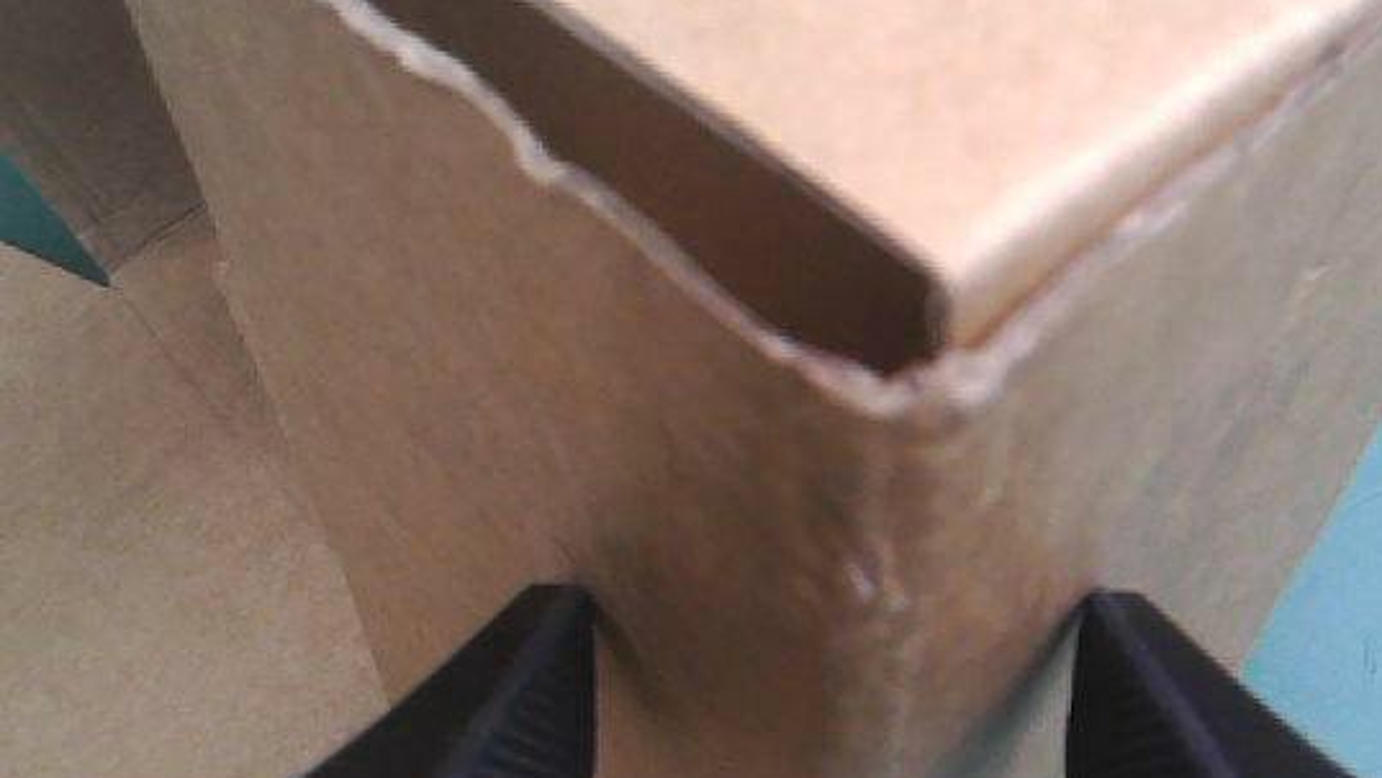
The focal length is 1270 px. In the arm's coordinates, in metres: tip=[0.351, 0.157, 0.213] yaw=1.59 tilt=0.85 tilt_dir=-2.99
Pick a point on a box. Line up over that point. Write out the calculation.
Box: at (825, 224)
Where the gripper would land: (833, 677)
Error right in the image ≈ 0.006 m
Error up in the image ≈ 0.018 m
Image right, in the arm's axes = (cos(yaw), sin(yaw)) = (cos(1.59), sin(1.59)) = (-0.019, 1.000)
Image up, in the arm's axes = (-sin(yaw), cos(yaw)) = (-1.000, -0.019)
Move = error right × image right + error up × image up = 0.006 × (-0.019, 1.000) + 0.018 × (-1.000, -0.019) = (-0.018, 0.006) m
Goal = tip + move = (0.351, 0.157) + (-0.018, 0.006) = (0.333, 0.163) m
Distance to move = √((-0.018)² + 0.006²) = 0.019 m
Lined up to begin with (within 0.02 m)? 0.019 < 0.02, so yes
